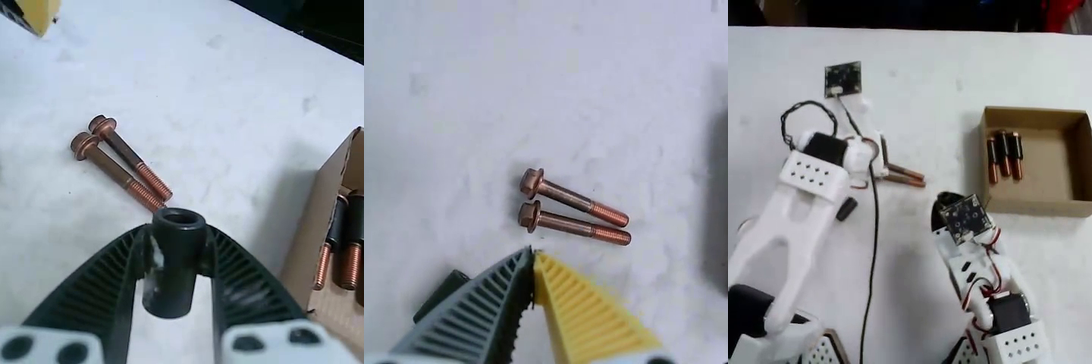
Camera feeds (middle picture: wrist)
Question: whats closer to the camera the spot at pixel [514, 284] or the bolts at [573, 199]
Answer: The spot at pixel [514, 284]

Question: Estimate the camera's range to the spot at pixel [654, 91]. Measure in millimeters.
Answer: 242 mm

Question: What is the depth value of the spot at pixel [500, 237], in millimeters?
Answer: 218 mm

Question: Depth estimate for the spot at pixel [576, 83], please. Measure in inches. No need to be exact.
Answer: 9 in

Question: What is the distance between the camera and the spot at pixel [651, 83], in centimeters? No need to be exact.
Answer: 24 cm

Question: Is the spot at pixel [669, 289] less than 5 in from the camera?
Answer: No

